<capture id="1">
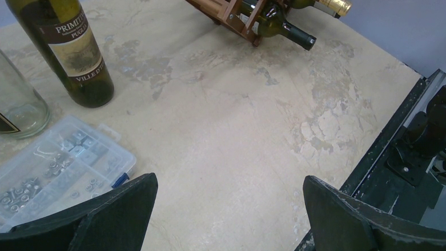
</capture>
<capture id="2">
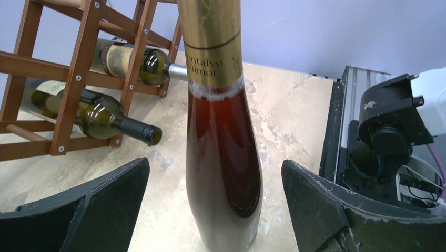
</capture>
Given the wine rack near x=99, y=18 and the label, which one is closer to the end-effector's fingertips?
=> the label
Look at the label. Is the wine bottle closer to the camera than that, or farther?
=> farther
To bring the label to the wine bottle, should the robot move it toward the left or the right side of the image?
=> left
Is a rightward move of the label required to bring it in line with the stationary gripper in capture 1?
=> yes
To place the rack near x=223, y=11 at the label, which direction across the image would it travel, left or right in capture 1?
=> left
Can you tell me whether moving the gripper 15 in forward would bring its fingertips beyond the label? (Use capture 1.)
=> yes
